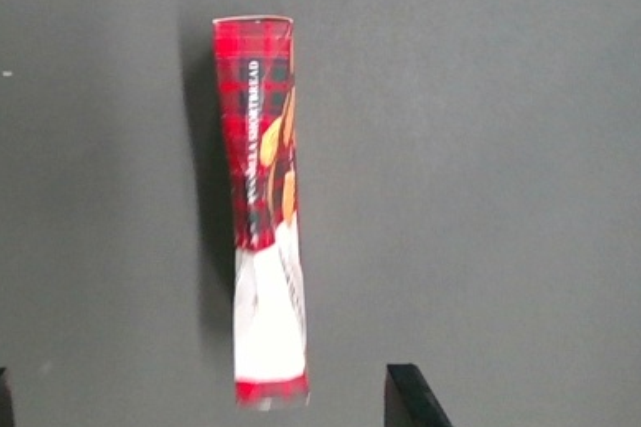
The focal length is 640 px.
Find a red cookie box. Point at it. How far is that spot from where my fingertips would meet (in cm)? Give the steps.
Where the fingertips would meet: at (193, 371), depth ≈ 16.3 cm
Red cookie box: at (267, 210), depth ≈ 34.0 cm
Forward = object depth - fingertip depth = 34.0 - 16.3 = 17.7 cm
Right of the fingertips ≈ 2.6 cm
Down from the fingertips ≈ -2.9 cm
Total distance = sqrt(forward^2 + right^2 + down^2) = sqrt(17.7^2 + 2.6^2 + (-2.9)^2) = 18.1 cm
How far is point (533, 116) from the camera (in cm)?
43.3
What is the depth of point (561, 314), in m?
0.450
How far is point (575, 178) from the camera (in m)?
0.438
